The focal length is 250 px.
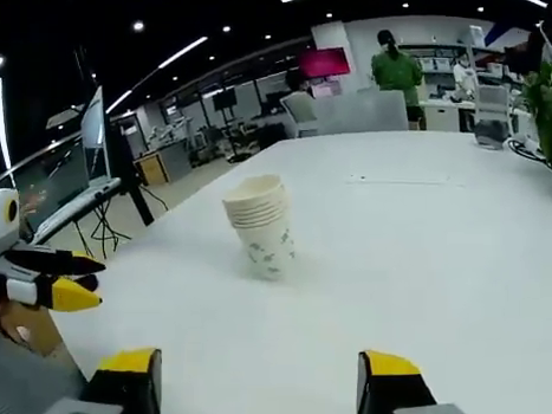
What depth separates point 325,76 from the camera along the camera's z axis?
104.80 inches

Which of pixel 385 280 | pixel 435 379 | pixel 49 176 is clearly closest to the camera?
pixel 435 379

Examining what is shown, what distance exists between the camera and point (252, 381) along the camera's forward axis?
182mm

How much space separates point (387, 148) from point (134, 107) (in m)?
6.16

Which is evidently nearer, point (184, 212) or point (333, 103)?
point (184, 212)

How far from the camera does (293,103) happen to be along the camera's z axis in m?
2.17

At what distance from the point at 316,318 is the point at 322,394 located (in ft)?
0.28

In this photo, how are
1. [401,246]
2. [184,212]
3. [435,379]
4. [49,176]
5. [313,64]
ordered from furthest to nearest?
[49,176], [313,64], [184,212], [401,246], [435,379]

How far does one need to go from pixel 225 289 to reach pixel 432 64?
16.782ft

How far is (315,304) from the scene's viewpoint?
0.26 metres

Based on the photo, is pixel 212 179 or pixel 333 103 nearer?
pixel 333 103

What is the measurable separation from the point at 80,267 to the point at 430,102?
124.18 inches

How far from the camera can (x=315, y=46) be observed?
4.14 m

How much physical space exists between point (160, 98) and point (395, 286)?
640.9 cm

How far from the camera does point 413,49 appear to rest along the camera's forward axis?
3.38 meters

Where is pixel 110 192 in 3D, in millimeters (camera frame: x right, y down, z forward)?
(-386, -44, 491)

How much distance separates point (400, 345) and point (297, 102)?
225.4cm

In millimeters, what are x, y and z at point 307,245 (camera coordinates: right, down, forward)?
(48, 56, 363)

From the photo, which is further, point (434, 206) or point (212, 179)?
point (212, 179)

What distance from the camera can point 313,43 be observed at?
410.3 cm

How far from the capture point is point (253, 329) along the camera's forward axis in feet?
0.79

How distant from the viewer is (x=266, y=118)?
4438mm

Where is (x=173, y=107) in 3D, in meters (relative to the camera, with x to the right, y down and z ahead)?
(-2.426, -2.488, 5.328)
